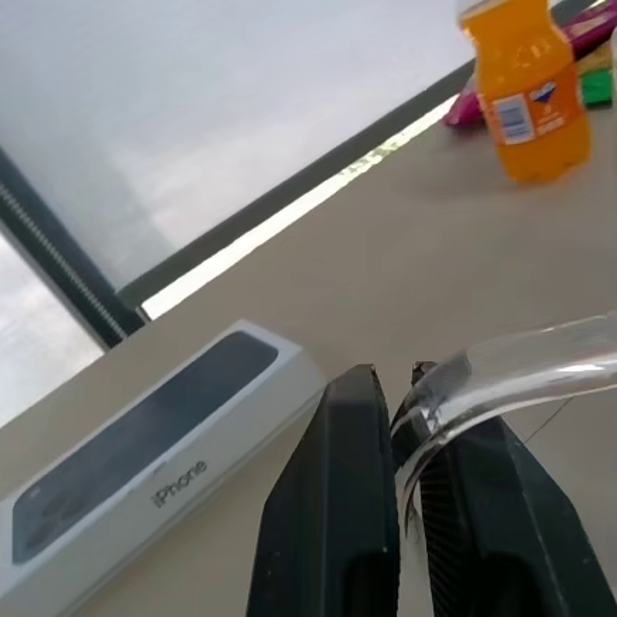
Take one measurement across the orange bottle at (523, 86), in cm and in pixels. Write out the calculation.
True span ≈ 5.7 cm
Opposite edges: (480, 97), (576, 73)
Span in the image = √((576 - 480)² + (97 - 73)²) = 99 px
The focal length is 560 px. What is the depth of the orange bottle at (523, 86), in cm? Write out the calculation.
Depth = focal length × true span / span in the image = 560 × 5.7 / 99 = 32.2 cm
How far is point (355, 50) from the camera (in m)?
0.692
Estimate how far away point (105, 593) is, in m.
0.253
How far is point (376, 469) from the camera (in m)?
0.066
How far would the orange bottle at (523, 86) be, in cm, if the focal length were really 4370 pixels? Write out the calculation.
Depth = focal length × true span / span in the image = 4370 × 5.7 / 99 = 251.6 cm
